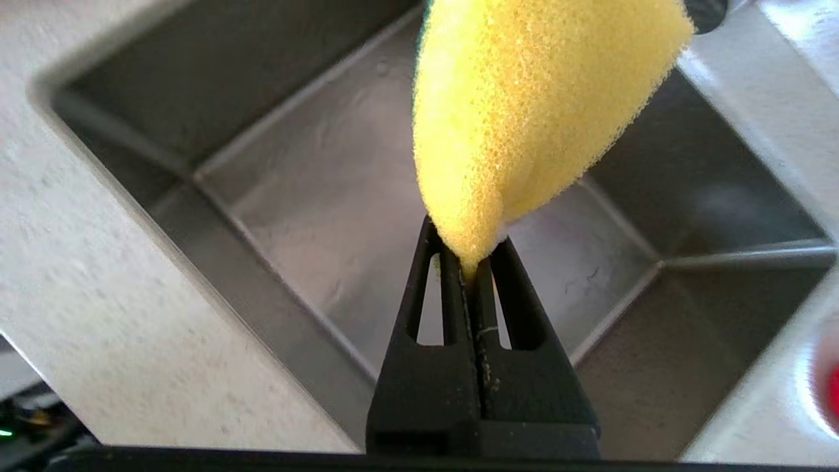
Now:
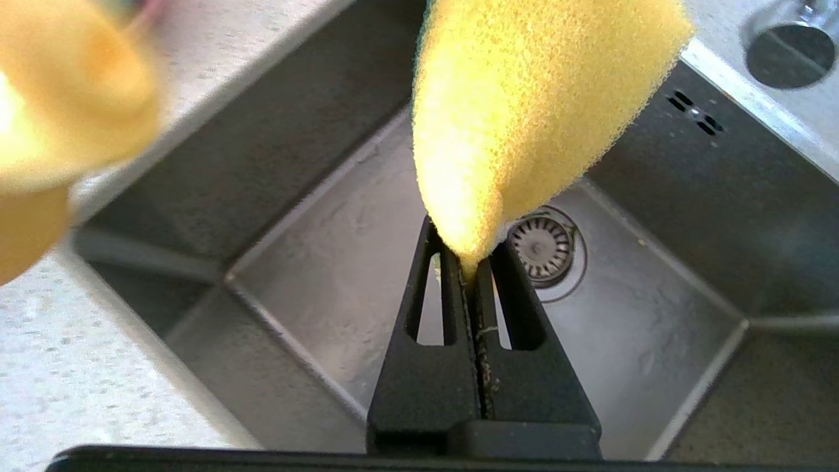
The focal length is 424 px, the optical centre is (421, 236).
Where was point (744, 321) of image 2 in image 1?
[660, 261]
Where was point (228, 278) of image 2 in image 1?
[196, 178]
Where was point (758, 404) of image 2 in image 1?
[655, 323]
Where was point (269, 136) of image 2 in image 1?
[242, 36]
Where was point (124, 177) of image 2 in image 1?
[102, 47]
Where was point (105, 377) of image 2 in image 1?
[80, 217]
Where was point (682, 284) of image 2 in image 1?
[612, 225]
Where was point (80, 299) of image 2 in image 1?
[59, 149]
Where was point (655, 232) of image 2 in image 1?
[594, 176]
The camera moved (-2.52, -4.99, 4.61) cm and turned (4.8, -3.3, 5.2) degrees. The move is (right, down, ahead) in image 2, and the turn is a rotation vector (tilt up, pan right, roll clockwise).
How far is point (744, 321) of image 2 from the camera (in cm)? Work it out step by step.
In image 1: (660, 261)
Lens distortion: small
Without the rotation = (660, 261) rotated by (-4.8, 3.3, -5.2) degrees = (698, 274)
Parallax in y = 274 − 321 = -47 px
Pixels from centre = 274 − 236 = 38 px
Depth = (focal length × move down − pixels from centre × move ahead) ÷ parallax = (424 × (-4.99) − 38 × 4.61) ÷ (-47) = (-2115.76 − 175.18) ÷ (-47) = -2290.94 ÷ (-47) = 48.7 cm
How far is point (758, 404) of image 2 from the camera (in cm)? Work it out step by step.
In image 1: (655, 323)
Lens distortion: small
Without the rotation = (655, 323) rotated by (-4.8, 3.3, -5.2) degrees = (702, 340)
Parallax in y = 340 − 404 = -64 px
Pixels from centre = 340 − 236 = 104 px
Depth = (focal length × move down − pixels from centre × move ahead) ÷ parallax = (424 × (-4.99) − 104 × 4.61) ÷ (-64) = (-2115.76 − 479.44) ÷ (-64) = -2595.2 ÷ (-64) = 40.5 cm
